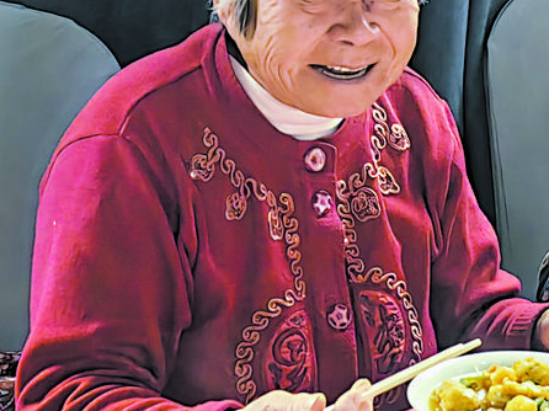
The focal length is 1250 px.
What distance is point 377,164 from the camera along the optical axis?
157 cm

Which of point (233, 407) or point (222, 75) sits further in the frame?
point (222, 75)

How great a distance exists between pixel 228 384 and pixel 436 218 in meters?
0.37

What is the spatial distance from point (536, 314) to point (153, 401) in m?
0.51

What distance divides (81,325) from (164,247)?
134 millimetres

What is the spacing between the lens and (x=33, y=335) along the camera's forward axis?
4.45 ft

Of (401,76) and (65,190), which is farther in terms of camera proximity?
(401,76)

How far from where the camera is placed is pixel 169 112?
1474mm

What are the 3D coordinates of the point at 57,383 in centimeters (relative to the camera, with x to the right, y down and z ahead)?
(-23, 19, 133)

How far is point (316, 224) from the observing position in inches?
58.3

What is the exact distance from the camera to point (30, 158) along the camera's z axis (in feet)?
6.33

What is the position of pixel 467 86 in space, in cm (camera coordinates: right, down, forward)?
(36, -22, 232)

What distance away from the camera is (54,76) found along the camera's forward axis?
1.95 meters

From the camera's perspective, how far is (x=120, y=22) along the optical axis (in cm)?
212

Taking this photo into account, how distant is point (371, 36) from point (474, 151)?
949 mm

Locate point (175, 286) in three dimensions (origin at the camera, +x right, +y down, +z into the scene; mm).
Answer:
(-113, 92, 1426)

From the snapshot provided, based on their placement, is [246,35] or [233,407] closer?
[233,407]

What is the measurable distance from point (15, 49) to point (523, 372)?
3.35 feet

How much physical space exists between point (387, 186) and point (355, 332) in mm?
194

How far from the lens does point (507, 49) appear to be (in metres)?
2.26

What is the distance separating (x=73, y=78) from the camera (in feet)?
6.41
